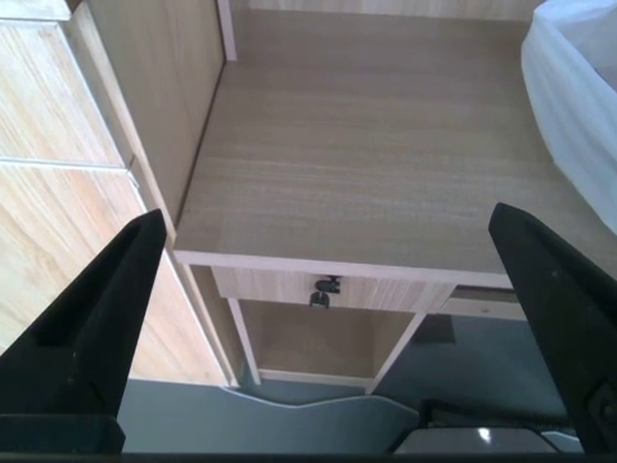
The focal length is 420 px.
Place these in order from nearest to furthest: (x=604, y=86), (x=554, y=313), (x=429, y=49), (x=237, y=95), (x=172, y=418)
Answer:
(x=554, y=313) → (x=604, y=86) → (x=237, y=95) → (x=429, y=49) → (x=172, y=418)

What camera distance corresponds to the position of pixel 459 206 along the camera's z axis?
0.48 m

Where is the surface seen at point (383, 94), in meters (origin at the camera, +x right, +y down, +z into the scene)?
(0.099, -0.183, 0.581)

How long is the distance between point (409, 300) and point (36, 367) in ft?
1.61

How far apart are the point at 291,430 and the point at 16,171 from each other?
2.714 feet

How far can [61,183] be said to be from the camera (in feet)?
1.20

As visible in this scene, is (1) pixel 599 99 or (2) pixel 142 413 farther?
(2) pixel 142 413

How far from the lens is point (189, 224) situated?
17.66 inches

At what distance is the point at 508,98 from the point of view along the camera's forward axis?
0.59 m

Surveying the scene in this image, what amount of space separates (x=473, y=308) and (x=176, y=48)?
0.45 meters

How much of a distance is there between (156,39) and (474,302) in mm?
452

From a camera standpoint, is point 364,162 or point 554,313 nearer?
point 554,313

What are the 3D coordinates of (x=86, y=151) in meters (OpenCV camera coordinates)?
(-0.177, -0.064, 0.330)

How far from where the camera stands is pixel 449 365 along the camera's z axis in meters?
1.08

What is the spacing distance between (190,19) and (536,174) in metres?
0.43

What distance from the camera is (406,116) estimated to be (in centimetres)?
55.8

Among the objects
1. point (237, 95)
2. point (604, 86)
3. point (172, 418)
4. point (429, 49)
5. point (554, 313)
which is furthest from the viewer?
point (172, 418)

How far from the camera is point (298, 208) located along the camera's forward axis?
1.527ft

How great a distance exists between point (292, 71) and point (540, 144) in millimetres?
335

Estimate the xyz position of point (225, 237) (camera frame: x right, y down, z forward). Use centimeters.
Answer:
(-8.8, 0.7, 44.2)

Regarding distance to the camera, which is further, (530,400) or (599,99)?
(530,400)

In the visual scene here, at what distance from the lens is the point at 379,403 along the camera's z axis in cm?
101.7

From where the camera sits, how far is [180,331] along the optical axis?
2.193 ft
